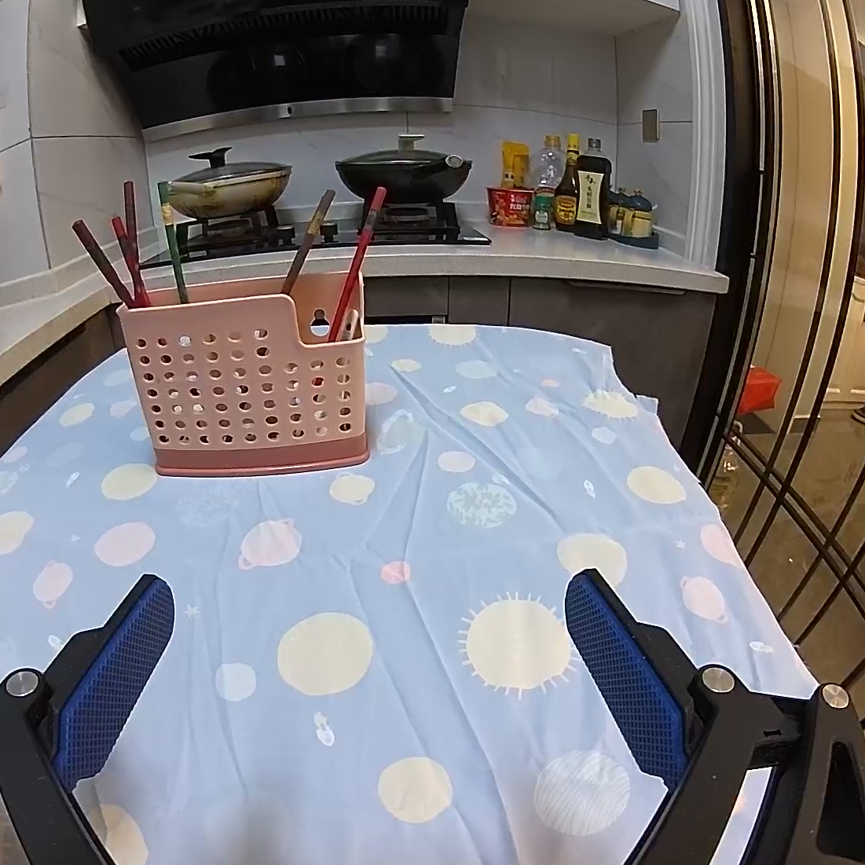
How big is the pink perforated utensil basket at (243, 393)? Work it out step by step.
Real span ≈ 15.9 cm
Edge pixels: (236, 281), (254, 474)
Span in pixels = √((254 - 236)² + (474 - 281)²) = 194 px
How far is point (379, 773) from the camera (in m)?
0.190
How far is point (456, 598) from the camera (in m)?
0.280
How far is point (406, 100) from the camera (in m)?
1.087
